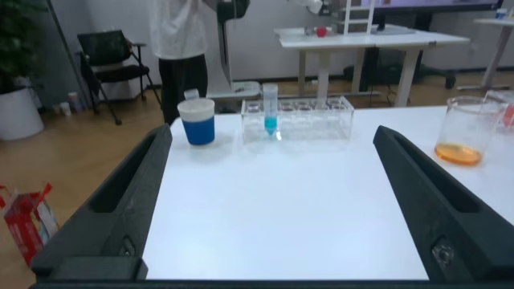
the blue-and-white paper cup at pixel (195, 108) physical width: 6.4cm
